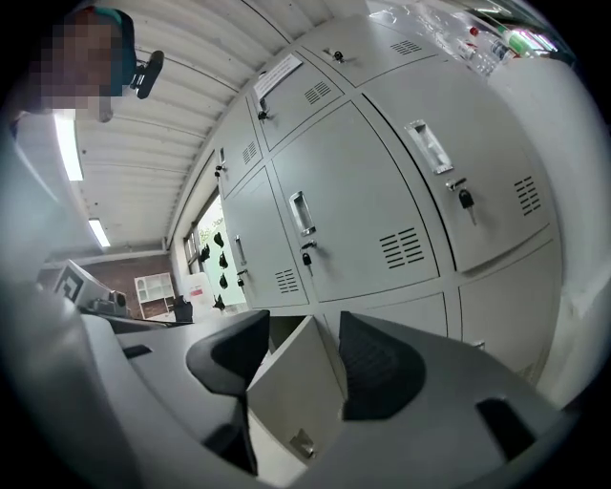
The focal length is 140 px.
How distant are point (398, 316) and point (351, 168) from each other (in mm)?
316

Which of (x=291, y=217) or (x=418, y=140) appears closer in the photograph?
(x=418, y=140)

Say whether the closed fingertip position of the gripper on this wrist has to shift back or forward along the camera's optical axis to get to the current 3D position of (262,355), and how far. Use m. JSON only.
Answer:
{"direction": "back", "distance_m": 0.032}

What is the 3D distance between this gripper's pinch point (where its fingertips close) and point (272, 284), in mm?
333

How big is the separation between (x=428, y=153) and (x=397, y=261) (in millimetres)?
210

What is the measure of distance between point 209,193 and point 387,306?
2628mm

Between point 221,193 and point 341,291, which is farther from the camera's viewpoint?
point 221,193

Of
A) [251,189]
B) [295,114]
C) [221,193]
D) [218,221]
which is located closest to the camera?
[295,114]

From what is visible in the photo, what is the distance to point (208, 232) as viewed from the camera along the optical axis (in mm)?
2260

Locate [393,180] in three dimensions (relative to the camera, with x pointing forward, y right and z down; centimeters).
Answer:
(23.1, 16.3, -11.2)

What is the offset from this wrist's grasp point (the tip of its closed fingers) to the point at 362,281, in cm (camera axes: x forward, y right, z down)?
(17.1, 12.3, 2.8)

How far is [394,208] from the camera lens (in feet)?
0.774

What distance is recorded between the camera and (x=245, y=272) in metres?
0.482

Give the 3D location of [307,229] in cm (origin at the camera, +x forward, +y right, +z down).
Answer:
(33.5, 0.6, -2.8)

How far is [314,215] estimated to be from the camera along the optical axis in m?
0.325

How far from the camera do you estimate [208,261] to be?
91.84 inches

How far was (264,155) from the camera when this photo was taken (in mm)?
398

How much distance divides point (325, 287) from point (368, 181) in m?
0.245

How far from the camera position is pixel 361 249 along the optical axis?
0.276 m

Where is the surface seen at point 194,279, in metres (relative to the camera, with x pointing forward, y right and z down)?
(1.416, -1.303, 0.442)

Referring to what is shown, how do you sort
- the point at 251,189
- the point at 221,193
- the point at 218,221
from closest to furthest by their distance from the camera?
the point at 251,189 → the point at 221,193 → the point at 218,221

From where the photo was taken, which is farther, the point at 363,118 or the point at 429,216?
the point at 363,118

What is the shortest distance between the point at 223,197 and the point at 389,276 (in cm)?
63.0

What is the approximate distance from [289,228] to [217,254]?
7.326 ft

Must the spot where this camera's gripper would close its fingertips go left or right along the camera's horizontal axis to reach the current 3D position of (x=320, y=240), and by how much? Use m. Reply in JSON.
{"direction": "right", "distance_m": 0.040}

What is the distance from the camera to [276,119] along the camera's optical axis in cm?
36.5

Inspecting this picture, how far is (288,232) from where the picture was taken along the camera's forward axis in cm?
36.8
